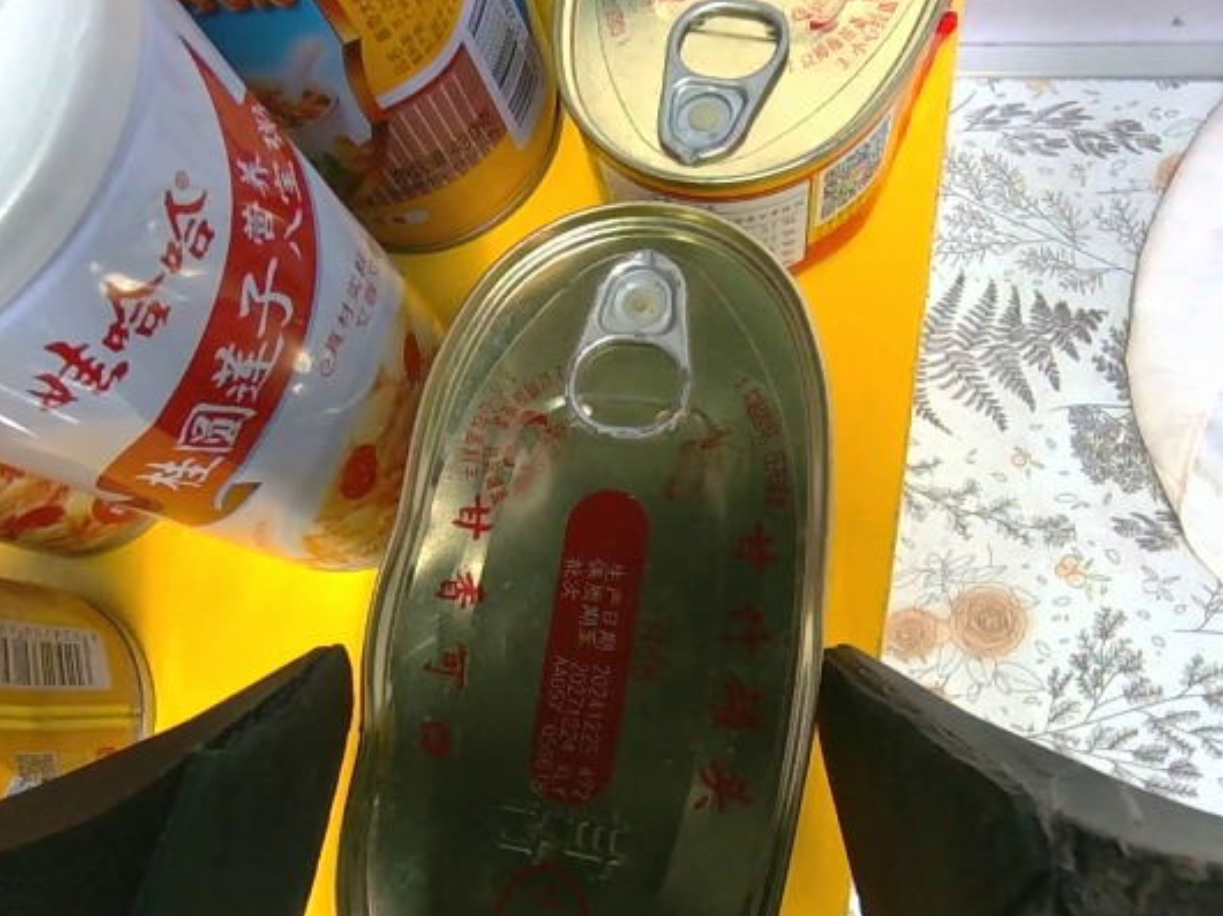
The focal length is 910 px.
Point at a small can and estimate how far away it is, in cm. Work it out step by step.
Pixel: (755, 109)
Opposite edges: (582, 126), (903, 126)
Size in pixels = 903 − 582 = 321 px
Actual size ≈ 5.8 cm
Distance = focal length × actual size / size in pixels = 910 × 5.8 / 321 = 16.4 cm
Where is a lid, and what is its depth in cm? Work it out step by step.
Pixel: (591, 663)
Opposite edges: (372, 623), (814, 682)
Size in pixels = √((814 − 372)² + (682 − 623)²) = 446 px
Actual size ≈ 6.6 cm
Distance = focal length × actual size / size in pixels = 910 × 6.6 / 446 = 13.5 cm
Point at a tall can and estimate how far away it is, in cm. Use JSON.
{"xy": [114, 294], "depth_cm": 9.7}
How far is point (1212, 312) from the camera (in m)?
0.483
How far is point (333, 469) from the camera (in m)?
0.149
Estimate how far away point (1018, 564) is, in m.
0.493
